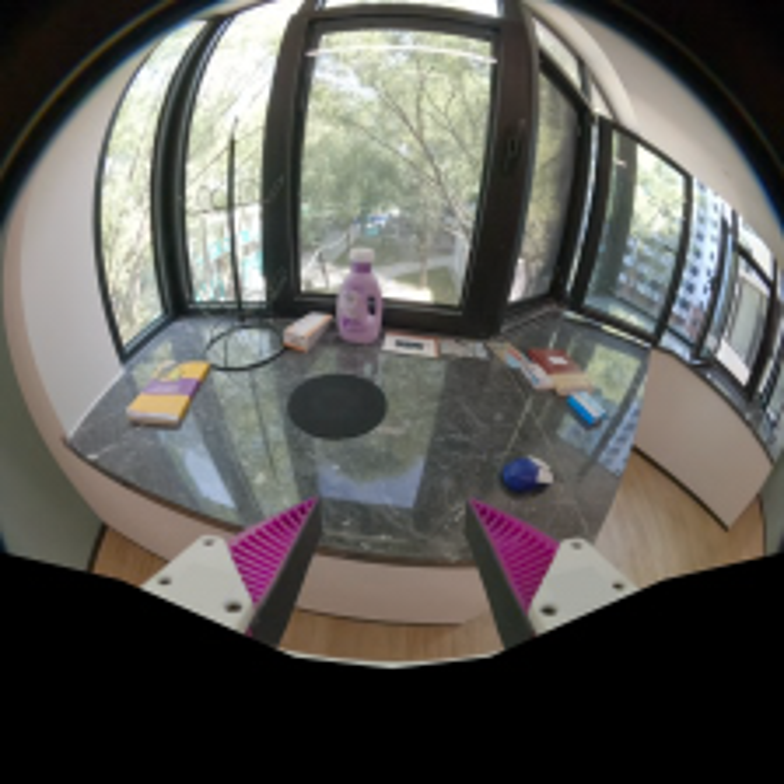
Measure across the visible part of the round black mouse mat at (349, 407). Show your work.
True size ≈ 21.6 cm
Edge pixels: (288, 407), (386, 407)
Apparent size = 386 - 288 = 98 px
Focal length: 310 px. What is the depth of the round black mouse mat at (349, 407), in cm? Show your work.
Depth = focal length * true size / apparent size = 310 * 21.6 / 98 = 68.3 cm
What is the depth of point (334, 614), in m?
0.94
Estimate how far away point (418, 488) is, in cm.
50.8
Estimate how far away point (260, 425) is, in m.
0.59
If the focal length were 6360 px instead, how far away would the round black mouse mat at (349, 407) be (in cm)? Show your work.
Depth = focal length * true size / apparent size = 6360 * 21.6 / 98 = 1401.8 cm
